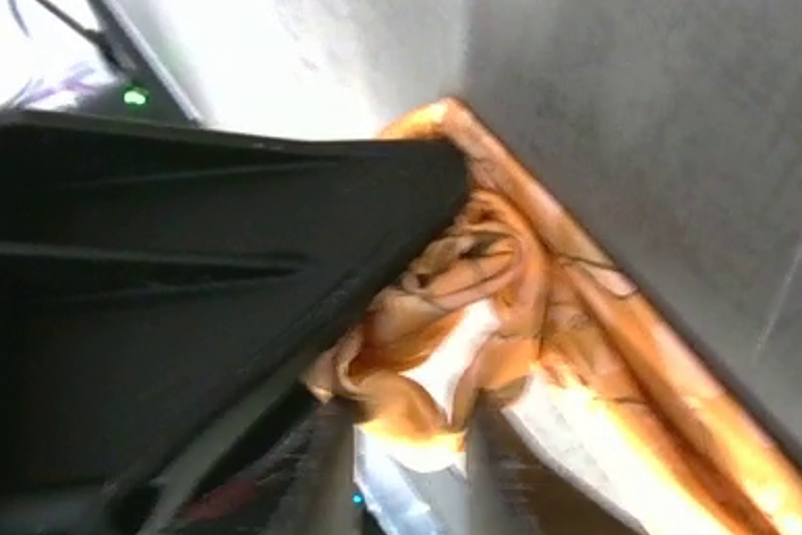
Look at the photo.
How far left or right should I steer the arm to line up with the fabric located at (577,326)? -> Right 29 millimetres
